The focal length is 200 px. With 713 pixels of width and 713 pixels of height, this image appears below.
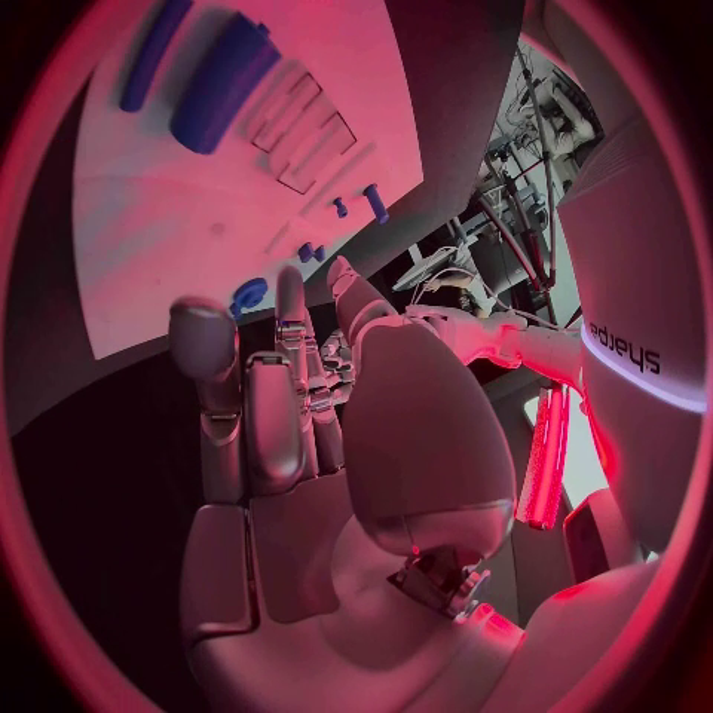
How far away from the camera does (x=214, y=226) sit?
15.3 centimetres

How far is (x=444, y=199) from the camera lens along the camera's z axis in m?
0.407

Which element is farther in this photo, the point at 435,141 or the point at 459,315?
the point at 459,315

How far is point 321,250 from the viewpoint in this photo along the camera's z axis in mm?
311

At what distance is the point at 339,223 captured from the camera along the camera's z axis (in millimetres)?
285

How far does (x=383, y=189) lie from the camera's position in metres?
0.257

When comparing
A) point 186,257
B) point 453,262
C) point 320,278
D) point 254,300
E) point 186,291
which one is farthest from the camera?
point 453,262

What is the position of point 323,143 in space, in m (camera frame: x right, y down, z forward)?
(-0.022, -0.137, 0.125)

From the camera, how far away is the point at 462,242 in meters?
1.144

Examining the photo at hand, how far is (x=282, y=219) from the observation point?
20.9 centimetres

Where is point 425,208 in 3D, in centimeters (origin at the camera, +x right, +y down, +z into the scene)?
(17.9, -28.2, 41.0)

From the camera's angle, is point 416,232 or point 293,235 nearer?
point 293,235

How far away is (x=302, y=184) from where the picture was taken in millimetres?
155

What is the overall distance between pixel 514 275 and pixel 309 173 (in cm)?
156.5

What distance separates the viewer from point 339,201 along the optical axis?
0.220 metres

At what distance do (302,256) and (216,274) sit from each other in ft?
0.414

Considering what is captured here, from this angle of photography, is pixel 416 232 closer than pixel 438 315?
No

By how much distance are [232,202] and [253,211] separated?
2.9 cm

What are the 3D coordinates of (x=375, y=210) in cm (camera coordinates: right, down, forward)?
(3.1, -15.2, 23.3)

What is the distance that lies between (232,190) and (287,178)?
5.0 cm

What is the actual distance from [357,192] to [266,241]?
12.9cm

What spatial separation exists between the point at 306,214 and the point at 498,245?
5.138 feet

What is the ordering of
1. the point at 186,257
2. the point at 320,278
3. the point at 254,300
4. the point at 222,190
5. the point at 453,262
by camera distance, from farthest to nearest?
the point at 453,262, the point at 320,278, the point at 254,300, the point at 186,257, the point at 222,190
